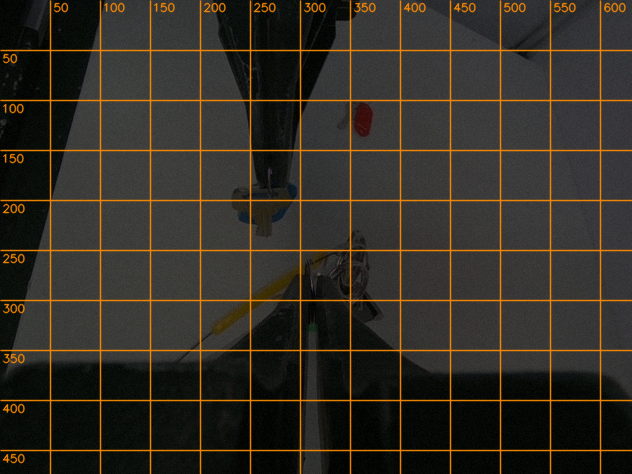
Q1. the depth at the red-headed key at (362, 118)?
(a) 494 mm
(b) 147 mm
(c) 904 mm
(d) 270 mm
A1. (a) 494 mm

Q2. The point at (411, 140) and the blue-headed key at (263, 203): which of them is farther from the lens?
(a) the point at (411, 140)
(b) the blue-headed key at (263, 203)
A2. (a) the point at (411, 140)

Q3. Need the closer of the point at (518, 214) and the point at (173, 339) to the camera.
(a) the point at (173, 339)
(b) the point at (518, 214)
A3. (a) the point at (173, 339)

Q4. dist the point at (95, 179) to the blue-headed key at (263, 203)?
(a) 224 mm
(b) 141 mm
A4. (a) 224 mm

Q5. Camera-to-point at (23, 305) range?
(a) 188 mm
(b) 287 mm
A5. (b) 287 mm

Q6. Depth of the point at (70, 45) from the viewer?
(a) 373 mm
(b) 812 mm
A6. (a) 373 mm

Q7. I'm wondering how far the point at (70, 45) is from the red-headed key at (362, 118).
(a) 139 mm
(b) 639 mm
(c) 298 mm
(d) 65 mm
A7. (c) 298 mm

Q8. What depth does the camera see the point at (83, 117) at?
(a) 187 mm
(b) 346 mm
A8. (b) 346 mm

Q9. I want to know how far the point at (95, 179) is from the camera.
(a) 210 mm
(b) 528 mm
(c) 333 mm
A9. (c) 333 mm

